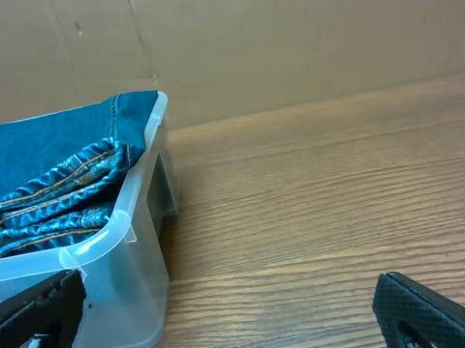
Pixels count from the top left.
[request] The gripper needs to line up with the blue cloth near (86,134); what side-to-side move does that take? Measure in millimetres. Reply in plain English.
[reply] In the left-right direction, the blue cloth near (86,134) is displaced from the claw by 151mm to the left.
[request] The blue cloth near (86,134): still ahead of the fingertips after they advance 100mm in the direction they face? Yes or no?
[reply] yes
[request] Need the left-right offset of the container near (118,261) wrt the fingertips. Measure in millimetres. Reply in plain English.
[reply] The lateral shift required before the jaws line up with the container near (118,261) is 71mm to the left.
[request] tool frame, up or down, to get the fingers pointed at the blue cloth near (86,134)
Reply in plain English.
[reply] In the gripper frame, the vertical direction toward the blue cloth near (86,134) is down.
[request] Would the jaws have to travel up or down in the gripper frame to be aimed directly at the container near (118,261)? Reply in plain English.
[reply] To aim directly at the container near (118,261), the end effector must shift, in its own frame, down.
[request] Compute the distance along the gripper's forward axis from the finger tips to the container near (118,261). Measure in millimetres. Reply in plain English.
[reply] Moving straight along its axis, the tool tip reaches the level of the container near (118,261) after 87mm.
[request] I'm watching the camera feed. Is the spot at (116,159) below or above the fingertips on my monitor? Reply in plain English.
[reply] In the picture, the spot at (116,159) is above the fingertips.
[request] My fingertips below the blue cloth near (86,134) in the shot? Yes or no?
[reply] Yes.
